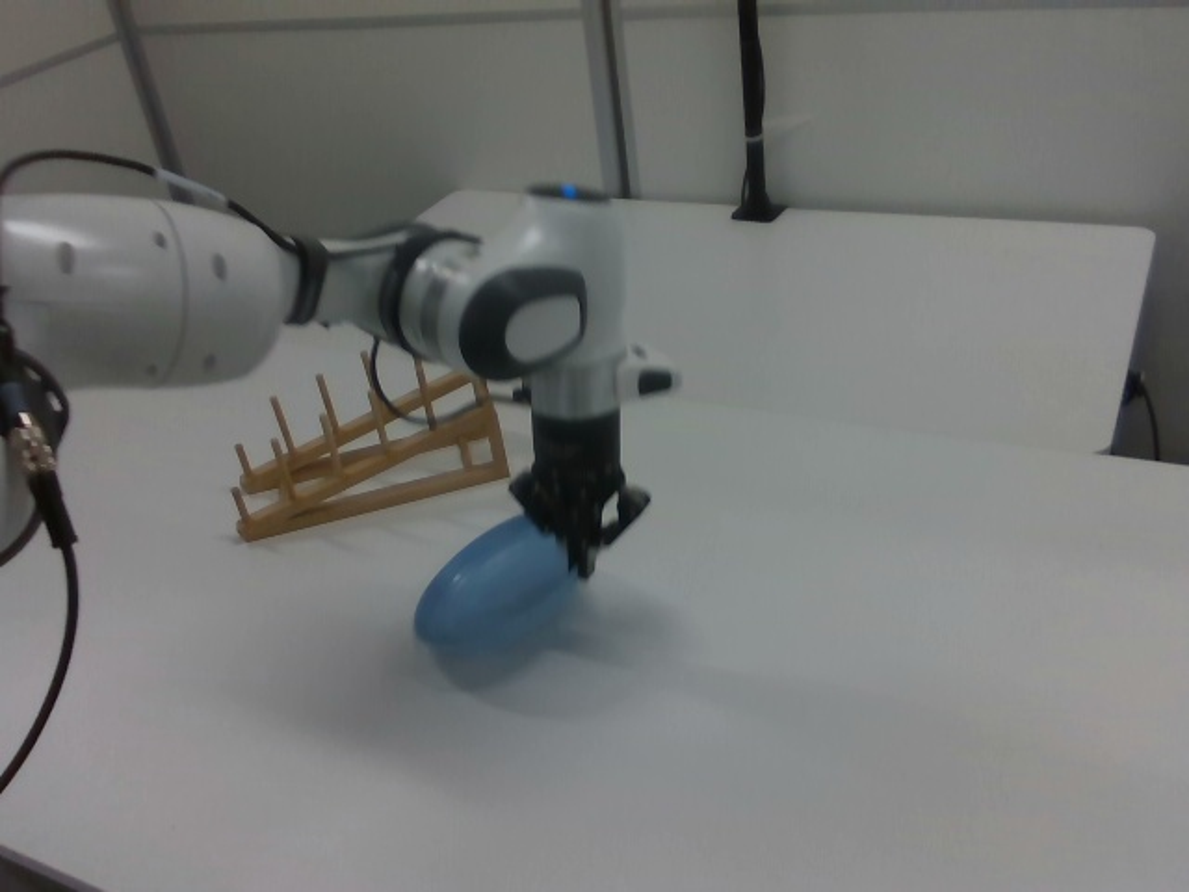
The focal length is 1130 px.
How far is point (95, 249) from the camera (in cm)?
58.2
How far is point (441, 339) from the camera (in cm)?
80.6
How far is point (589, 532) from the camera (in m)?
0.978
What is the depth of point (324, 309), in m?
0.825
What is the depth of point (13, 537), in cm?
53.0
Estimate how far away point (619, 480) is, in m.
0.963
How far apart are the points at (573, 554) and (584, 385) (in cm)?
18.3
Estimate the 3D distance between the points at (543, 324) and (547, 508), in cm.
24.7
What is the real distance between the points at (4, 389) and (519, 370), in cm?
36.9
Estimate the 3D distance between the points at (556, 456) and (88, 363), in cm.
41.1
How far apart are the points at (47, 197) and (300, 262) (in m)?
0.216
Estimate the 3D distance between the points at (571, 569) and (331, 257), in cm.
35.6
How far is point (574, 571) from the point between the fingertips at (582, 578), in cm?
1.7
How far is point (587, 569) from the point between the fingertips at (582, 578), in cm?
2.0
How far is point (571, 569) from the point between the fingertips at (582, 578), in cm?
2.0
